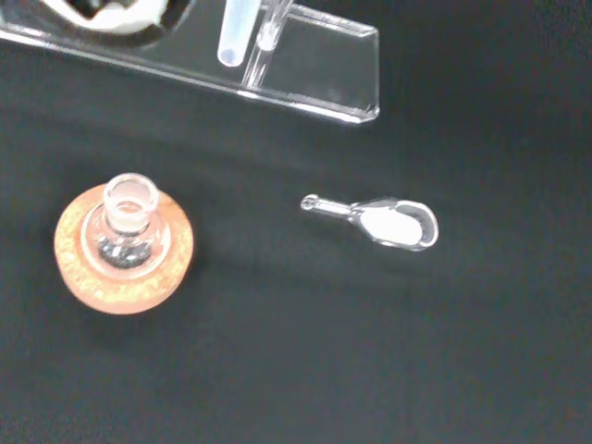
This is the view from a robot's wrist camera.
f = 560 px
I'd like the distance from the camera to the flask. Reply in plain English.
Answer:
About 30.2 centimeters from the camera.
